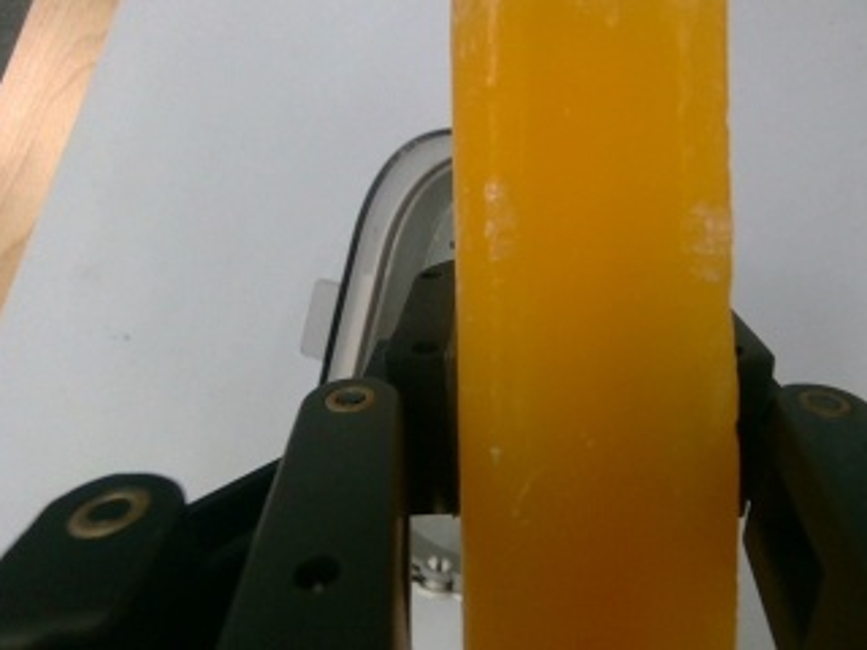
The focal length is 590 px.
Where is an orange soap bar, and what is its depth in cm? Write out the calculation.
Pixel: (591, 169)
Edges: (460, 327), (731, 321)
Apparent size = √((731 − 460)² + (327 − 321)²) = 271 px
Real size ≈ 3.5 cm
Depth = focal length × real size / apparent size = 590 × 3.5 / 271 = 7.6 cm
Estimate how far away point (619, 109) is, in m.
0.072
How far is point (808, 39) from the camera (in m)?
0.213
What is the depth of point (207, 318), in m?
0.223
